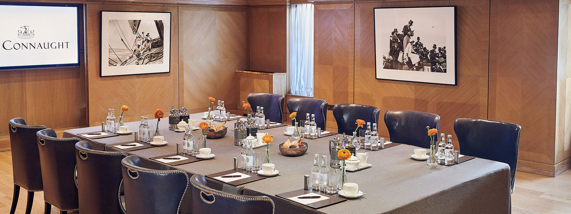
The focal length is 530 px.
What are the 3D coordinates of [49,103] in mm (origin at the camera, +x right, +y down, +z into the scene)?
(-3513, -52, 7888)

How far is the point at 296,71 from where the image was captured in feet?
31.3

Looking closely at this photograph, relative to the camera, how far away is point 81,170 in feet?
12.2

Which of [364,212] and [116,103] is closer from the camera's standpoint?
[364,212]

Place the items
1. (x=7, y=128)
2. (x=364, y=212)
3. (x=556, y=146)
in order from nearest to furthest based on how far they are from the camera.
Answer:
(x=364, y=212), (x=556, y=146), (x=7, y=128)

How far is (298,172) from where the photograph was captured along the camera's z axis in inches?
141

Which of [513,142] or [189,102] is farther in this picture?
[189,102]

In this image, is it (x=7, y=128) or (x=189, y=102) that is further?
(x=189, y=102)

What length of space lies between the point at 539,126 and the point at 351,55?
2.93 m

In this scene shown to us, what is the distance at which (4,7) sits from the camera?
7107 mm

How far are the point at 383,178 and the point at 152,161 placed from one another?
1710mm

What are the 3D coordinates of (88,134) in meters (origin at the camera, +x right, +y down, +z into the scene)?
(-1.84, 0.26, 4.96)

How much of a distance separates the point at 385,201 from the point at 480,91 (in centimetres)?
422

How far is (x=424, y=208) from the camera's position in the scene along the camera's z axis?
308cm

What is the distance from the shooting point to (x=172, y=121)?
17.4 ft

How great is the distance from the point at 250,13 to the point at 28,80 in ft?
13.5

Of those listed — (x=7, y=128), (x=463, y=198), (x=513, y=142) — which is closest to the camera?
(x=463, y=198)

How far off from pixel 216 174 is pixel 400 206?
49.1 inches

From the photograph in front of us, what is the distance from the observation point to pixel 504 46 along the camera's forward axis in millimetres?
6399

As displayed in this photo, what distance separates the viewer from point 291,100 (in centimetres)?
627

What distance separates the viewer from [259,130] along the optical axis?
5254 millimetres

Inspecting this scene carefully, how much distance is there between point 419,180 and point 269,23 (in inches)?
265

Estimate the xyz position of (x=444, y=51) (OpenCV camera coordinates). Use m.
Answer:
(2.07, -0.72, 6.90)
